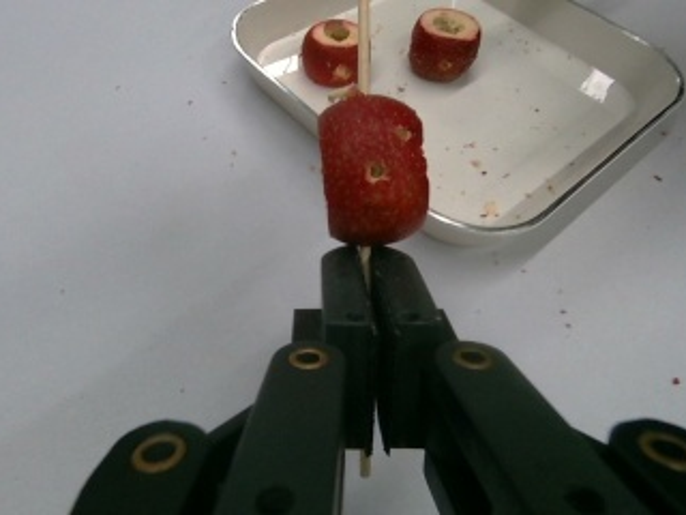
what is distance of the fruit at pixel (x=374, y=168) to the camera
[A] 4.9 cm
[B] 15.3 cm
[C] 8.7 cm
C
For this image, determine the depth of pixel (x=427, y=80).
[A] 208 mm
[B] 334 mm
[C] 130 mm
A
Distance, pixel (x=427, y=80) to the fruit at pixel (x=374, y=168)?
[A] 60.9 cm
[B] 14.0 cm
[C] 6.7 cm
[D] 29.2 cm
B
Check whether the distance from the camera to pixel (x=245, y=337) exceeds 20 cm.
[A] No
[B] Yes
A
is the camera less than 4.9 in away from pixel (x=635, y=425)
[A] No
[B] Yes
B
